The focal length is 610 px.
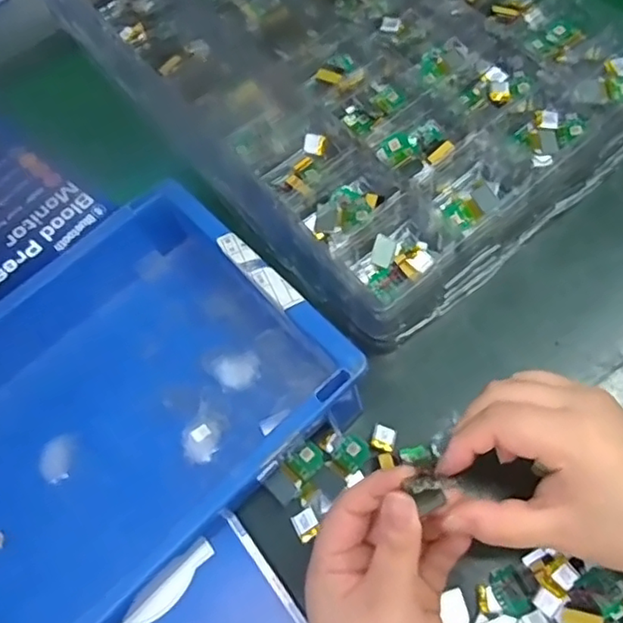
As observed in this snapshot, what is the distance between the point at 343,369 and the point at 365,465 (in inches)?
3.01

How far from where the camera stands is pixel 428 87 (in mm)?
449

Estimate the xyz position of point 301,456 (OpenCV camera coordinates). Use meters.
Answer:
(-0.005, 0.090, 0.391)

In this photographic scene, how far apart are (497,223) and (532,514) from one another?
0.630 ft

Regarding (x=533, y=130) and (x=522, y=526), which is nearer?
(x=522, y=526)

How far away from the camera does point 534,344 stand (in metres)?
0.41

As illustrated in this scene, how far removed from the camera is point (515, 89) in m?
0.43

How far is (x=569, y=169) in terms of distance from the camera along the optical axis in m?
0.41

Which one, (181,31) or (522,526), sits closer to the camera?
(522,526)

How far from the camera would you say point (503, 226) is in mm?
398

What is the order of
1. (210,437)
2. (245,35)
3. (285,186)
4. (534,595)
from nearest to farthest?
(534,595) → (210,437) → (285,186) → (245,35)

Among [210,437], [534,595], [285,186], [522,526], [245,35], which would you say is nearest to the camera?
[522,526]

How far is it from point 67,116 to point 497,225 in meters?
0.40

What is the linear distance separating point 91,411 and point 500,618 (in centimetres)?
28.7

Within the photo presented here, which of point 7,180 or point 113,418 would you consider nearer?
point 113,418

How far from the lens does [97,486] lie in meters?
0.40

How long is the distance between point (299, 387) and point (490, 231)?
16.5 cm

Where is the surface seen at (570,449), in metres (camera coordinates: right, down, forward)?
(0.119, 0.063, 0.275)

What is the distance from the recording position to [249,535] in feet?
1.26

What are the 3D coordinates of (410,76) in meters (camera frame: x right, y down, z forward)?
(0.078, -0.184, 0.457)

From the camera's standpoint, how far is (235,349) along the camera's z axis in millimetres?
425

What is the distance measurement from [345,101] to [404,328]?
188 mm

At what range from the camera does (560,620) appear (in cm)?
33.6
